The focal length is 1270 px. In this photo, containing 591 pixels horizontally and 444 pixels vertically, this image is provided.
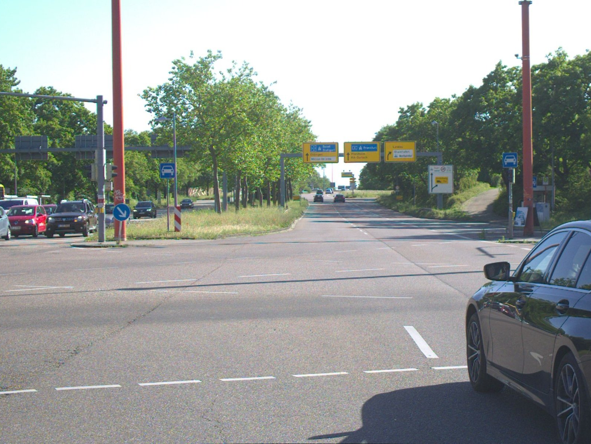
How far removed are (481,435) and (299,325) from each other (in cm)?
722

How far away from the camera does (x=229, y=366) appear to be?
11984 millimetres

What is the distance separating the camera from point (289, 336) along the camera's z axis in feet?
47.8

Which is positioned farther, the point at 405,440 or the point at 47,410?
the point at 47,410

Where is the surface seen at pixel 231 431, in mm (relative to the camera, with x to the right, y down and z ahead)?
(-436, 1427, 8679)

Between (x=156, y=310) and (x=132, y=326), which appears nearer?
(x=132, y=326)

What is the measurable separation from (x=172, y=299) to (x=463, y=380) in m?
9.16

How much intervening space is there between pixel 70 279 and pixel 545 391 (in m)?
16.5

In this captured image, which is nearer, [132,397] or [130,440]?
[130,440]

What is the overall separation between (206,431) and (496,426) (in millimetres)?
2021

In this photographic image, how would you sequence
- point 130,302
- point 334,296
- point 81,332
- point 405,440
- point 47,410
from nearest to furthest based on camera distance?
point 405,440 → point 47,410 → point 81,332 → point 130,302 → point 334,296

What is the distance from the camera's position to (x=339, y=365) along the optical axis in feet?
40.1

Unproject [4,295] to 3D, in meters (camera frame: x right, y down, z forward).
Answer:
(-4.71, 1.18, 20.49)

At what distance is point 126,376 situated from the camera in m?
11.4

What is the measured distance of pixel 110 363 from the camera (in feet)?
39.8

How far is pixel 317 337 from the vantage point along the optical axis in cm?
1435

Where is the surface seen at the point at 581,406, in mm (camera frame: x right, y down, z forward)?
(1688, 1078, 7455)

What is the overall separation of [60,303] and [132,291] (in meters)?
2.46

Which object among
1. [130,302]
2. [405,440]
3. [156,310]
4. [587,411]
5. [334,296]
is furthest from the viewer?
[334,296]

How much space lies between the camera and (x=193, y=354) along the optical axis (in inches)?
503

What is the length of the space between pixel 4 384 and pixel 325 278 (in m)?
14.8

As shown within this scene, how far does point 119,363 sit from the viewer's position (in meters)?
12.3

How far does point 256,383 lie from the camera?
35.9 feet
